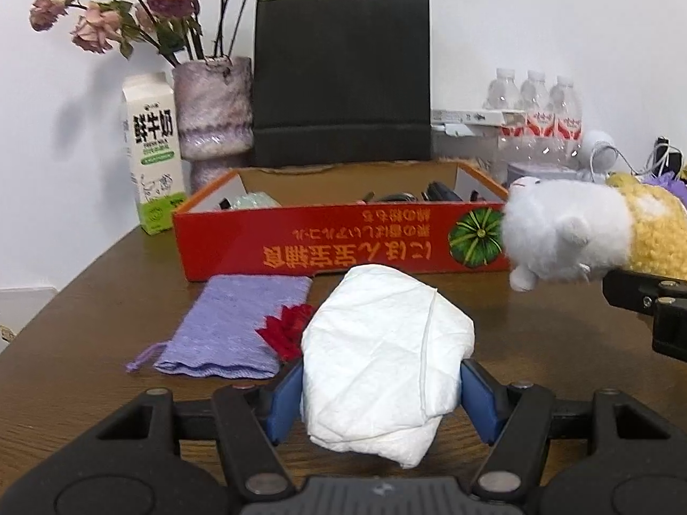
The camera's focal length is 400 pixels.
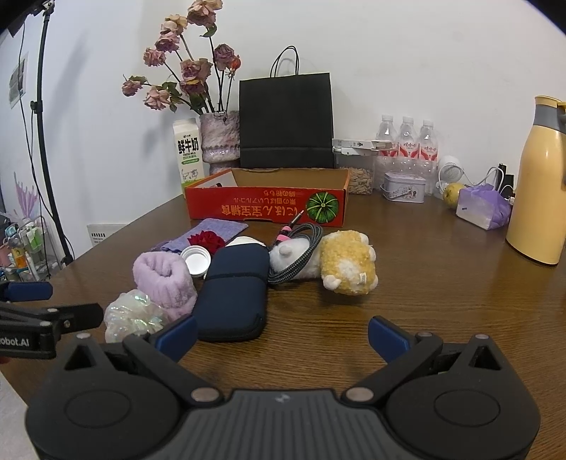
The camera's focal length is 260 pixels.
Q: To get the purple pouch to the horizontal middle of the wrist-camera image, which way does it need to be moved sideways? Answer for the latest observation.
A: left
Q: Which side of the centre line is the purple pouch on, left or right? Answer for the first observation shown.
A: left
